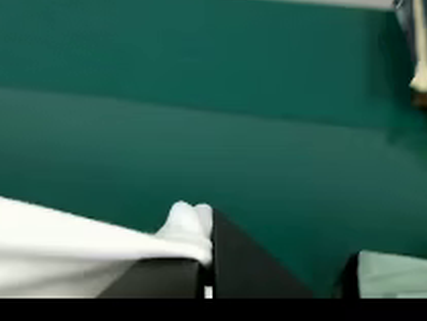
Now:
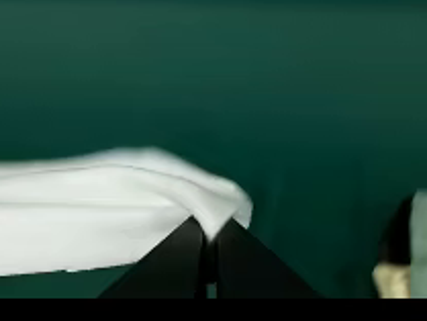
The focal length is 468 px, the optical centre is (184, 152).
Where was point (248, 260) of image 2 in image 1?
on the gripper
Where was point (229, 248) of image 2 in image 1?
on the gripper
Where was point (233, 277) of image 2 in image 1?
on the gripper
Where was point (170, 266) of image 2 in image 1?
on the gripper
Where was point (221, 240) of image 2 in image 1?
on the gripper
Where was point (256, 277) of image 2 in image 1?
on the gripper
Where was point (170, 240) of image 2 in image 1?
on the gripper
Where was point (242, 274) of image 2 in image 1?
on the gripper
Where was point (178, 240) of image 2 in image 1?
on the gripper
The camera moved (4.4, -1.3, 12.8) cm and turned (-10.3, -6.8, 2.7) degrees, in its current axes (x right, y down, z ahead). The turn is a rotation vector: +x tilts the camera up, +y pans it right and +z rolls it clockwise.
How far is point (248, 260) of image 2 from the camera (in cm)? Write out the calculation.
In image 1: it moves with the camera, so can't triangulate
Depth by eye ≈ 12.1 cm
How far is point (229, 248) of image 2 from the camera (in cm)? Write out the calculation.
In image 1: it moves with the camera, so can't triangulate
Depth by eye ≈ 13.1 cm
